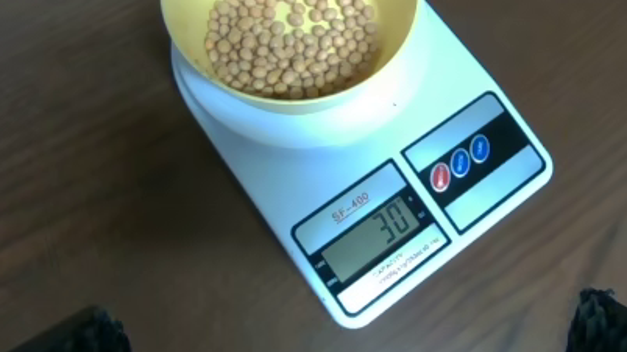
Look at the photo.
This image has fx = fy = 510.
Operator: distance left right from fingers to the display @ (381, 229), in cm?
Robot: right: 1.8 cm
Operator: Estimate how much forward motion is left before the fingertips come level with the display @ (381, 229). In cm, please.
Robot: 15.1 cm
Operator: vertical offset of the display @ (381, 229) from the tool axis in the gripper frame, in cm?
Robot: down: 8.1 cm
